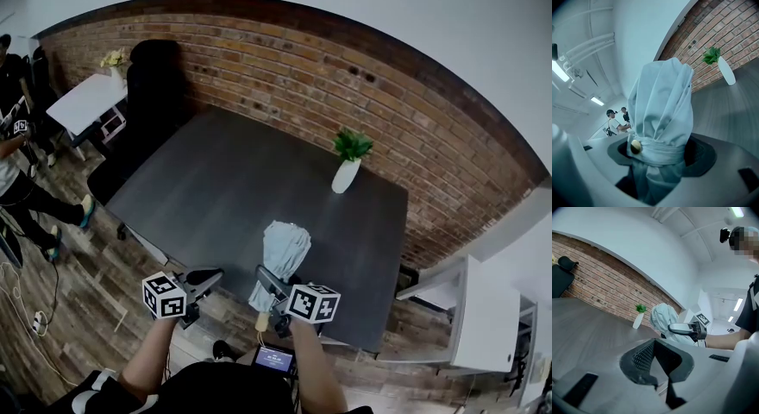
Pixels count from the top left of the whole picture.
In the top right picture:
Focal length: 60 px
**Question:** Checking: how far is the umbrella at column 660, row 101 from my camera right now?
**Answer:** roughly 0.08 m

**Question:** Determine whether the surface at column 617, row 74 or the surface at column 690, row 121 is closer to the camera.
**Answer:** the surface at column 690, row 121

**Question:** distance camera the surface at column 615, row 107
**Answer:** roughly 3.82 m

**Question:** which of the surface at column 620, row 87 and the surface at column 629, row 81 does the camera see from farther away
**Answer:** the surface at column 620, row 87

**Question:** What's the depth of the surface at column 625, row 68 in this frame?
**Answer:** roughly 1.43 m

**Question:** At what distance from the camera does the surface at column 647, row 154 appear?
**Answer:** roughly 0.06 m

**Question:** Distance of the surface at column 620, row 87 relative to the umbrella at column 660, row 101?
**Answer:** roughly 4.30 m

